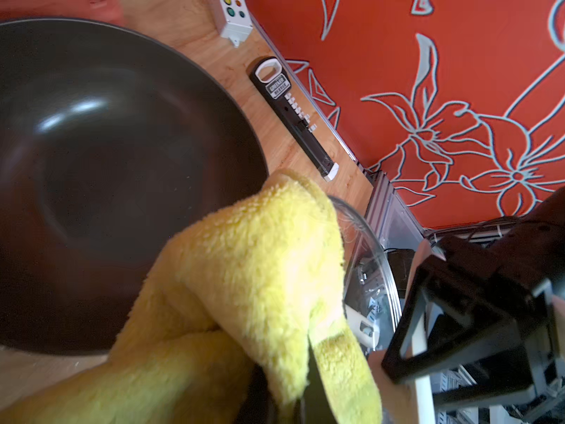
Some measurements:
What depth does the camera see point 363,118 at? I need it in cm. 63.8 cm
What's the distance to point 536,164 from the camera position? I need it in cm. 52.4 cm
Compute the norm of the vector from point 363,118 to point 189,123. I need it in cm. 47.9 cm
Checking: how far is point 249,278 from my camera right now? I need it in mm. 69 mm
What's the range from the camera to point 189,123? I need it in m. 0.337 m
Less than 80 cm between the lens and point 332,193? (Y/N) Y
